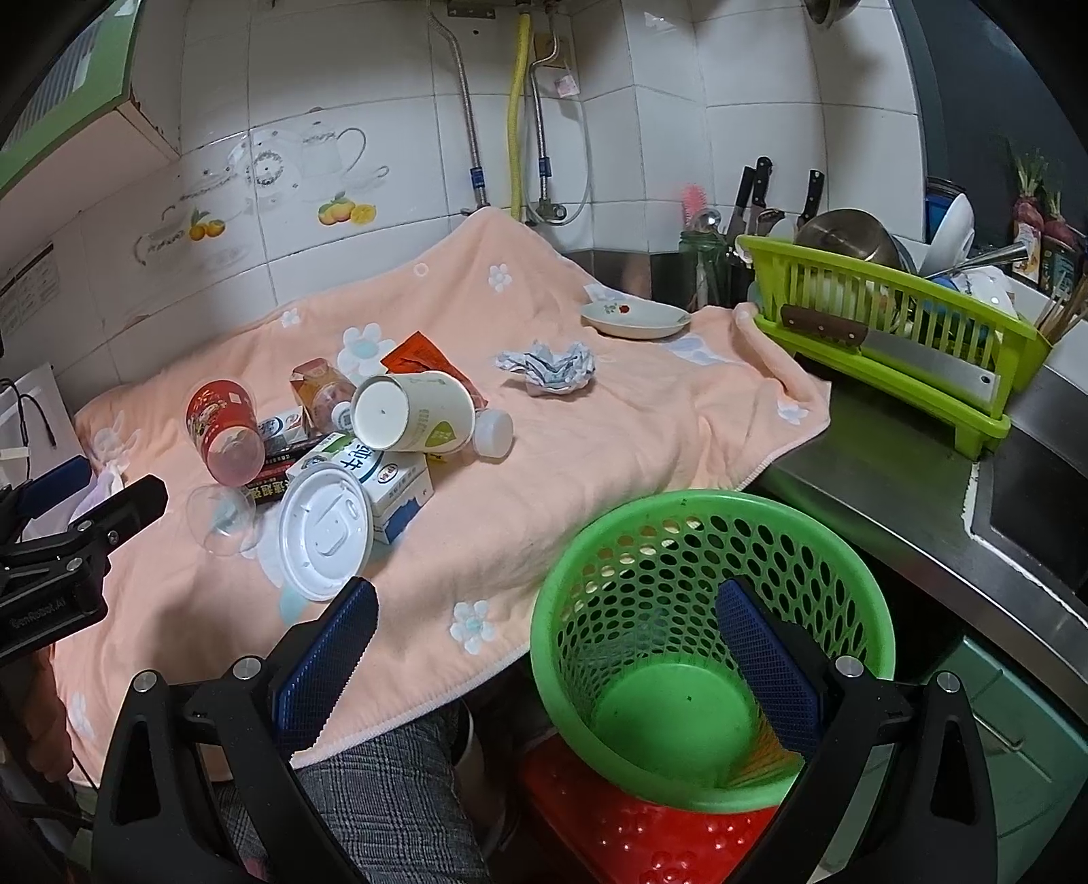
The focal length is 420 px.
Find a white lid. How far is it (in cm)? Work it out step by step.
Location: (493, 437)
Opposite edges: (489, 458), (497, 409)
Apparent size = √((497 - 489)² + (458 - 409)²) = 50 px
Physical size ≈ 4.1 cm
Depth = focal length × physical size / apparent size = 420 × 4.1 / 50 = 34.4 cm
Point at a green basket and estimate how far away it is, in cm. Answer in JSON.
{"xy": [640, 683], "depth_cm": 44.5}
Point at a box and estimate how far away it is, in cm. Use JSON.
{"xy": [383, 474], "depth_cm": 29.1}
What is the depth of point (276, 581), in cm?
26.0
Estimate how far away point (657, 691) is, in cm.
43.4
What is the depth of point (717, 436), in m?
0.38
